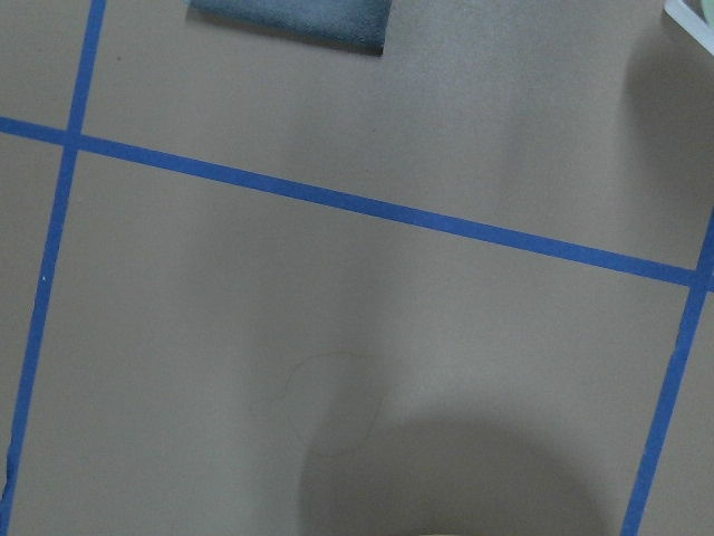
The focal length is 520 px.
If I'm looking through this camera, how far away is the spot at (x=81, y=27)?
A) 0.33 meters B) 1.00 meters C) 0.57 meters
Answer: A
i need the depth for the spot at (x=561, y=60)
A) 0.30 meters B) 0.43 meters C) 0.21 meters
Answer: A
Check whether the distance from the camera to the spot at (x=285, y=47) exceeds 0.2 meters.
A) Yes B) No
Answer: A
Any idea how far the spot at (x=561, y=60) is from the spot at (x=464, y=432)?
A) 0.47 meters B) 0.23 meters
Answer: B
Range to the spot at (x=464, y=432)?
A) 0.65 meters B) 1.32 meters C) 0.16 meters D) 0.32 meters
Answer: D
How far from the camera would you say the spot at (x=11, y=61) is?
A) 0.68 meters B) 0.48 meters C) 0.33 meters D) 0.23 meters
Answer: C
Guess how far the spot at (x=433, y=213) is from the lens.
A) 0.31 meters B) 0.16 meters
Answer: A
